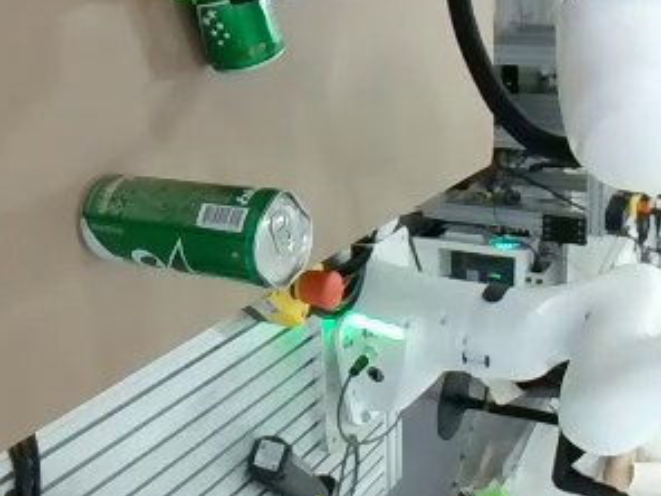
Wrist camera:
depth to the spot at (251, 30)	52 cm
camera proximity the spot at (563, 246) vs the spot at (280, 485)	the spot at (280, 485)
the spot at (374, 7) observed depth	75 cm
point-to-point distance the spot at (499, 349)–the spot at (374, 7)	41 cm
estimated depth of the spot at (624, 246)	284 cm
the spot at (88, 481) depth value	66 cm
